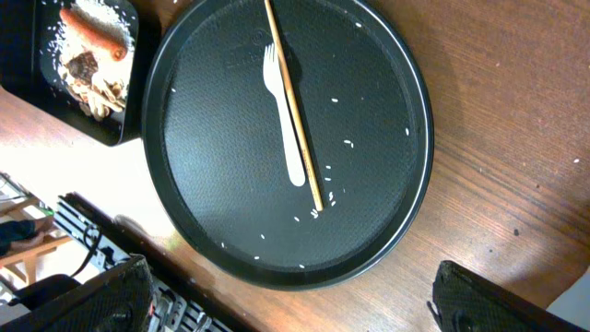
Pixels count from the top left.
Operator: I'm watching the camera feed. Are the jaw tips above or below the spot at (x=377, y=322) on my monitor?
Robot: above
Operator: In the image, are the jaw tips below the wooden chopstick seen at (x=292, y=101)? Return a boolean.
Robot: true
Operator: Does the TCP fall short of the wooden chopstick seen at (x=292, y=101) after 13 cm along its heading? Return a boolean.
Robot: true
